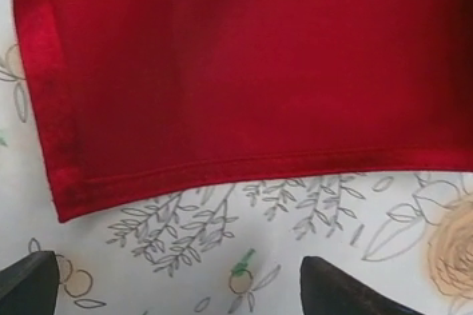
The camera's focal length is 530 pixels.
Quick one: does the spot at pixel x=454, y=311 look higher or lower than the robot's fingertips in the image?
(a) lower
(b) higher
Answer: (a) lower
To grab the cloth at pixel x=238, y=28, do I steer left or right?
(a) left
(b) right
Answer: (b) right
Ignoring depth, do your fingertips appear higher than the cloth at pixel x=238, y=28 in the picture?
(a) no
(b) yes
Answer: (a) no
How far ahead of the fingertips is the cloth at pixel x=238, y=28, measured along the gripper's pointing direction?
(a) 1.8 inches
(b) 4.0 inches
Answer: (a) 1.8 inches
